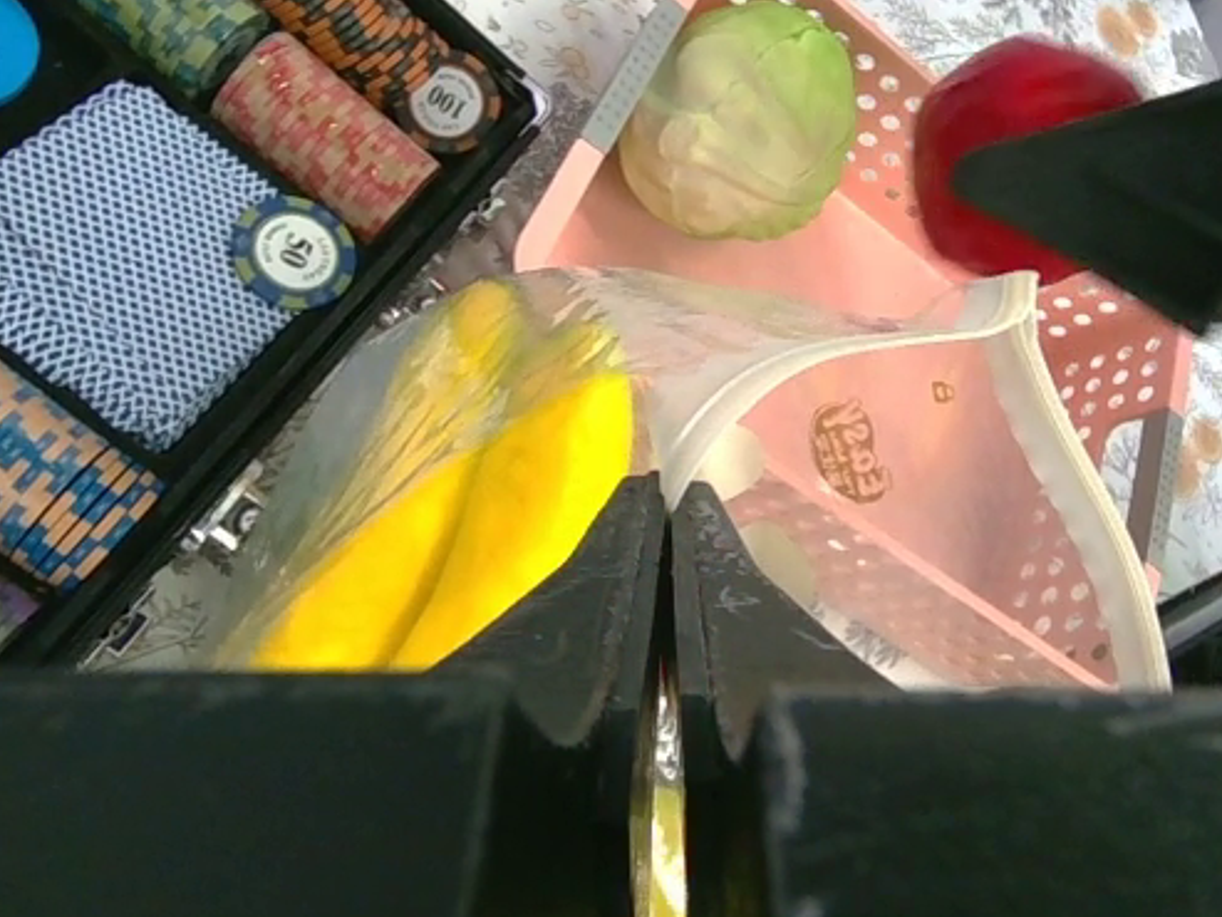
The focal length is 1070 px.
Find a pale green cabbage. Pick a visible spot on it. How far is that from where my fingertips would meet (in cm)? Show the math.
Where the fingertips would meet: pixel (666, 505), depth ≈ 14.9 cm
Pale green cabbage: pixel (744, 117), depth ≈ 38.5 cm
Ahead = object depth − fingertip depth = 38.5 − 14.9 = 23.6 cm
Right of the fingertips ≈ 2.5 cm
Down from the fingertips ≈ -11.0 cm
Total distance = √(ahead² + right² + down²) = √(23.6² + 2.5² + (-11.0)²) = 26.2 cm
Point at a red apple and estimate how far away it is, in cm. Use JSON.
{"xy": [1029, 85], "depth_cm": 28.9}
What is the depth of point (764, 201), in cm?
39.7
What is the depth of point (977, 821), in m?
0.031
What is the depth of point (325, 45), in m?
0.373
